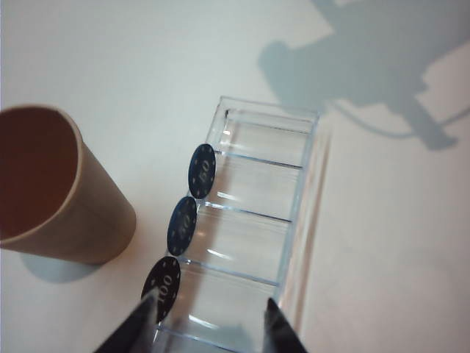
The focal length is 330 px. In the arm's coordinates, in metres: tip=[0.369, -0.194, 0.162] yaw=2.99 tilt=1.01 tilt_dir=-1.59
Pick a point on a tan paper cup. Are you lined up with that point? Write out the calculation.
Tan paper cup: pixel (64, 209)
Where the gripper would land if it went straight down: (263, 335)
Error right in the picture ≈ -0.077 m
Error up in the picture ≈ 0.044 m
Picture right, in the arm's axes = (cos(yaw), sin(yaw)) = (cos(2.99), sin(2.99)) = (-0.989, 0.151)
Picture up, in the arm's axes = (-sin(yaw), cos(yaw)) = (-0.151, -0.989)
Move = error right × picture right + error up × picture up = -0.077 × (-0.989, 0.151) + 0.044 × (-0.151, -0.989) = (0.070, -0.055) m
Target = tip + move = (0.369, -0.194) + (0.070, -0.055) = (0.439, -0.249) m
Distance to move = √(0.070² + (-0.055)²) = 0.089 m
Lined up (within 0.02 m)? 0.089 ≥ 0.02, so no
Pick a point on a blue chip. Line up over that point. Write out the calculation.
Blue chip: pixel (201, 174)
Where the gripper would land if it went straight down: (263, 335)
Error right in the picture ≈ -0.038 m
Error up in the picture ≈ 0.095 m
Picture right, in the arm's axes = (cos(yaw), sin(yaw)) = (cos(2.99), sin(2.99)) = (-0.989, 0.151)
Picture up, in the arm's axes = (-sin(yaw), cos(yaw)) = (-0.151, -0.989)
Move = error right × picture right + error up × picture up = -0.038 × (-0.989, 0.151) + 0.095 × (-0.151, -0.989) = (0.023, -0.100) m
Target = tip + move = (0.369, -0.194) + (0.023, -0.100) = (0.392, -0.294) m
Distance to move = √(0.023² + (-0.100)²) = 0.103 m
Lined up before the move (within 0.02 m)? 0.103 ≥ 0.02, so no
